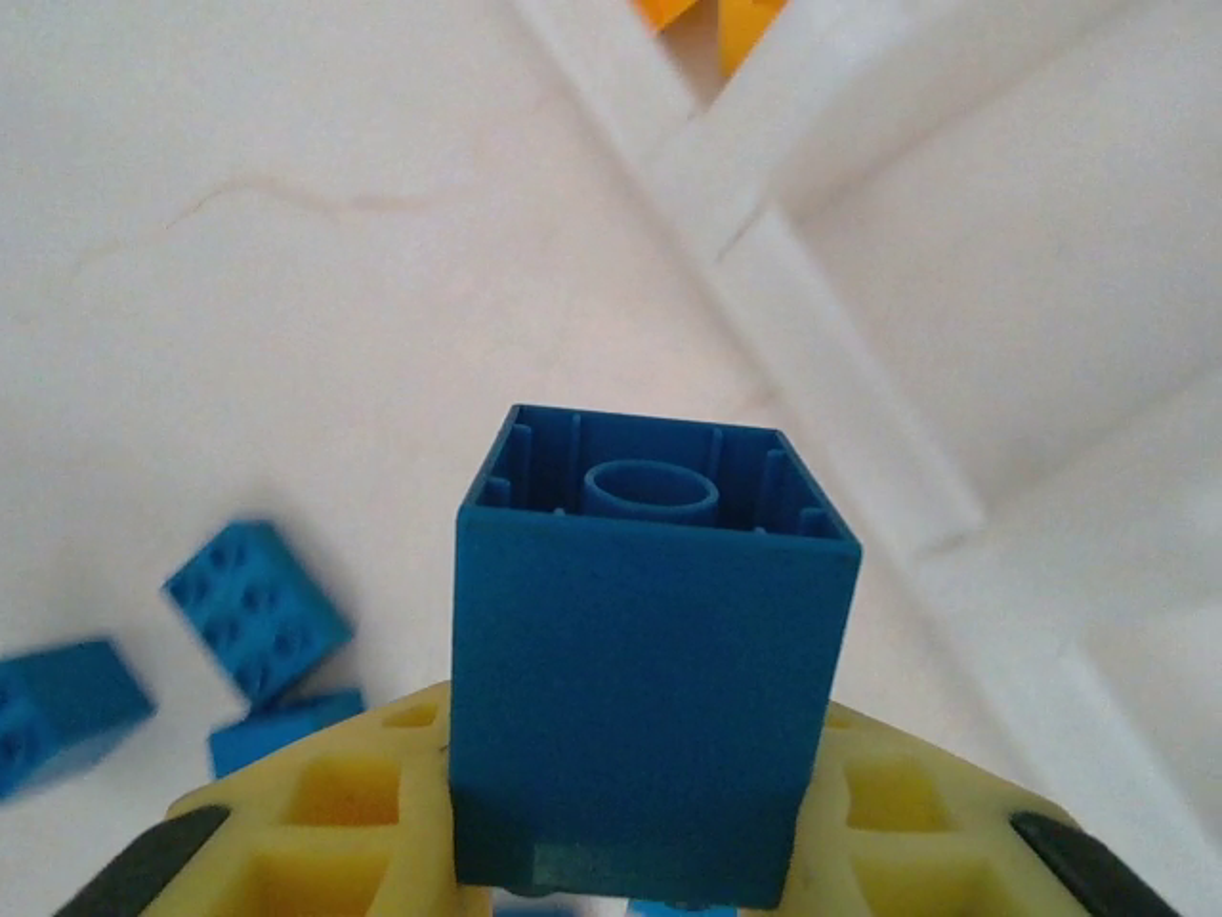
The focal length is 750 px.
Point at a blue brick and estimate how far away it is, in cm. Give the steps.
Pixel: (655, 572)
Opposite edges: (453, 642), (831, 679)
Span in the image = √((831 − 453)² + (679 − 642)²) = 380 px
True span ≈ 3.3 cm
Depth = focal length × true span ÷ span in the image = 750 × 3.3 ÷ 380 = 6.5 cm
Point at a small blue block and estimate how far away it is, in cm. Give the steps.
Pixel: (270, 625)
Opposite edges: (208, 545), (305, 673)
Span in the image = √((305 − 208)² + (673 − 545)²) = 161 px
True span ≈ 4.7 cm
Depth = focal length × true span ÷ span in the image = 750 × 4.7 ÷ 161 = 21.9 cm
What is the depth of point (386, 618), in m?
0.232
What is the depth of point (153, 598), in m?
0.243
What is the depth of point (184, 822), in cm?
6.1
